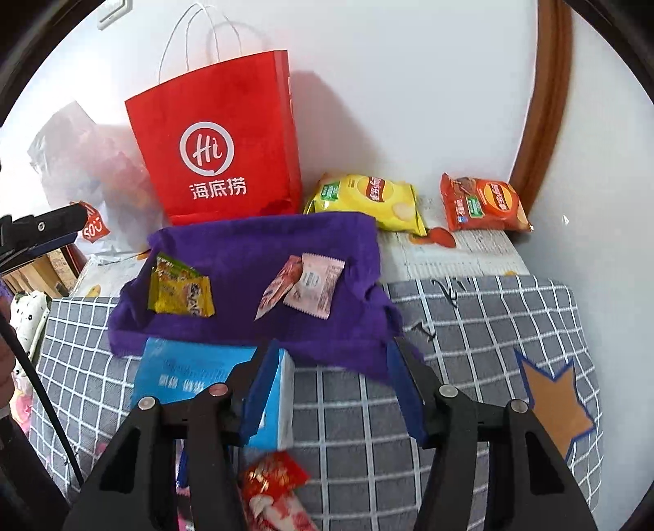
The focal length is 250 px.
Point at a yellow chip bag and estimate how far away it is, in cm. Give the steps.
Location: (368, 196)
Endpoints: (315, 190), (420, 212)
Size in the image = √((420 - 315)² + (212 - 190)²) = 107 px
Physical size ≈ 17.2 cm
Distance = focal length × physical size / size in the image = 250 × 17.2 / 107 = 40.2 cm
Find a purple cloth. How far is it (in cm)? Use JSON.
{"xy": [254, 253], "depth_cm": 35.2}
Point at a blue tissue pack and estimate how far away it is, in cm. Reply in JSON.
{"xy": [204, 376], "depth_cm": 18.3}
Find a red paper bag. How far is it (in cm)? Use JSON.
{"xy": [217, 143], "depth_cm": 27.4}
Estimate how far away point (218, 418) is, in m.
0.062
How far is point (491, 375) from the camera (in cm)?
22.6
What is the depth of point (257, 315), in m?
0.255
